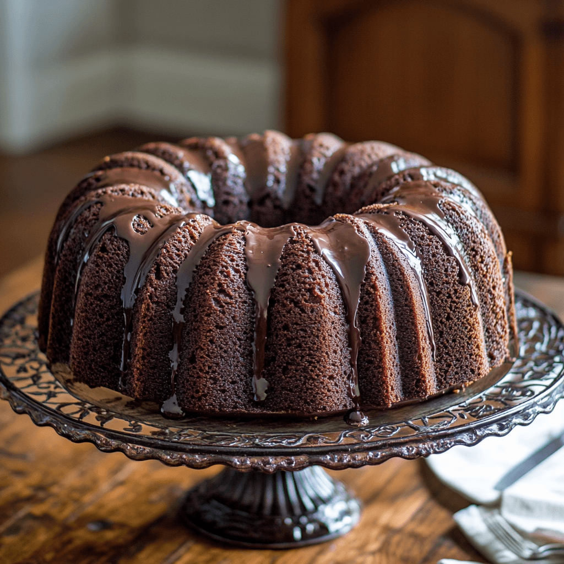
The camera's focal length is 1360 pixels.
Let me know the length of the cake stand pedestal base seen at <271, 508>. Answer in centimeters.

10.3 centimeters.

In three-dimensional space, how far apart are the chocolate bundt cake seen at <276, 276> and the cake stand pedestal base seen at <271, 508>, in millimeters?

170 millimeters.

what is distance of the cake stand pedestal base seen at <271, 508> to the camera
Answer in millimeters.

797 millimeters.

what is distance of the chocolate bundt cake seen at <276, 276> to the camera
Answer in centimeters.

69.6 centimeters.

